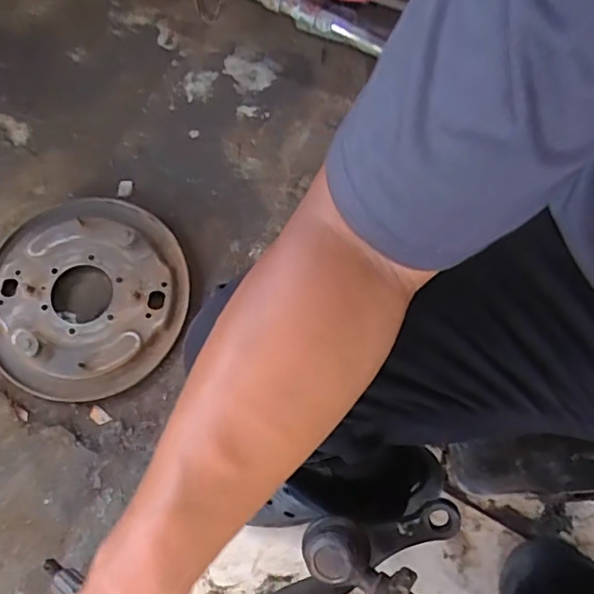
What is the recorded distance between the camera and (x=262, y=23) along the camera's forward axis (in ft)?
2.88

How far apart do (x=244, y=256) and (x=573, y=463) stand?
1.531 feet

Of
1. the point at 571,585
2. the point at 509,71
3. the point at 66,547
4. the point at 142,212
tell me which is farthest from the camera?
the point at 142,212

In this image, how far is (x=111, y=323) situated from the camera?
760 mm

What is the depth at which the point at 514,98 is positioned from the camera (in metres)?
0.22

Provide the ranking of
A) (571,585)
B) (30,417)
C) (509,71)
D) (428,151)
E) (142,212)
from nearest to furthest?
(509,71) < (428,151) < (571,585) < (30,417) < (142,212)

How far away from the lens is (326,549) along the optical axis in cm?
37.9

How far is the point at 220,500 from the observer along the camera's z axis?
0.25m

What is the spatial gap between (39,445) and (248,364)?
57.8 centimetres

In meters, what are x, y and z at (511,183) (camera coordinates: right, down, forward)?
(0.084, -0.043, 0.242)

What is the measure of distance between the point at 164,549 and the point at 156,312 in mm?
553

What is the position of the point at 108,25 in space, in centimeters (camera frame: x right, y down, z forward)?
(-30.2, -42.4, 92.3)

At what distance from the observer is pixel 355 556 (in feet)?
1.24

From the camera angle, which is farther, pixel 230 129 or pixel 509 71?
pixel 230 129

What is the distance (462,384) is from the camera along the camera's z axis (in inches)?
14.93

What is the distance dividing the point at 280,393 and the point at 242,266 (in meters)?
0.54

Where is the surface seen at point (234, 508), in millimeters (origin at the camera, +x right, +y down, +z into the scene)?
(-30, 102, 257)

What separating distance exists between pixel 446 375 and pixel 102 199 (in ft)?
2.05

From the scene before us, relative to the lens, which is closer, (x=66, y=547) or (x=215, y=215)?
(x=66, y=547)

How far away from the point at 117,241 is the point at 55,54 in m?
0.35

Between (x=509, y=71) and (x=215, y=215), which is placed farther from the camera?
(x=215, y=215)

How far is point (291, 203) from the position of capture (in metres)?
0.83

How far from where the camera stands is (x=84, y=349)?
74.4 cm
